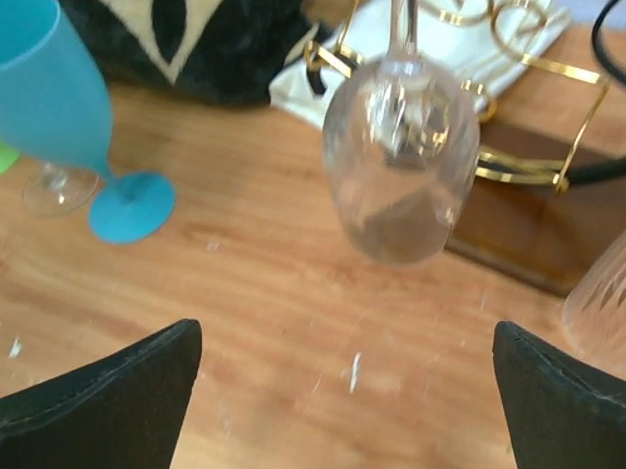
**Question:** Sweeping your eyes across from the right edge, would the blue goblet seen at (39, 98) be seen after or before the midpoint?
[1] after
[2] before
**Answer:** 1

**Question:** Would pulling the white cloth seen at (468, 50) to the left bring it closer to the centre of the photo?
[1] no
[2] yes
**Answer:** 2

**Question:** Suppose a robot must pull the blue goblet, not push it, so it lines up with the image centre. Which side of the blue goblet should the gripper hold, left or right?
[1] right
[2] left
**Answer:** 1

